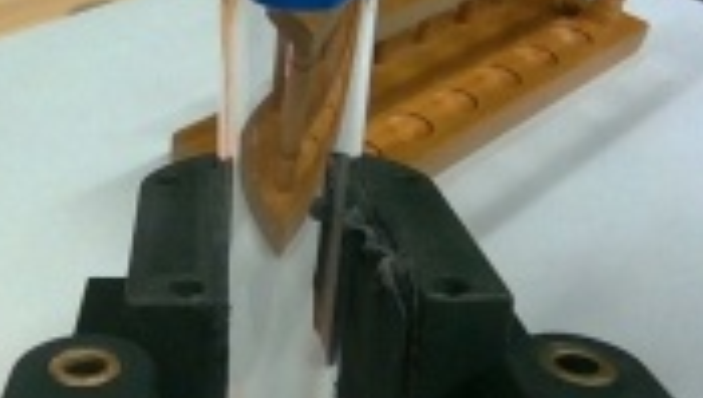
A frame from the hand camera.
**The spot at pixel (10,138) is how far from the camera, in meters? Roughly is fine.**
0.32 meters

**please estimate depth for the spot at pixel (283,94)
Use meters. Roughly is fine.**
0.07 meters

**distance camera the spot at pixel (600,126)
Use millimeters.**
392 millimeters

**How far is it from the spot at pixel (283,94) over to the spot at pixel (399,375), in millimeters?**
26 millimeters

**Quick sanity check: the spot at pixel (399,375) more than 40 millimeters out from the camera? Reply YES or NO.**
YES

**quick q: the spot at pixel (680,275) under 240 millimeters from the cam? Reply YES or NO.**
NO

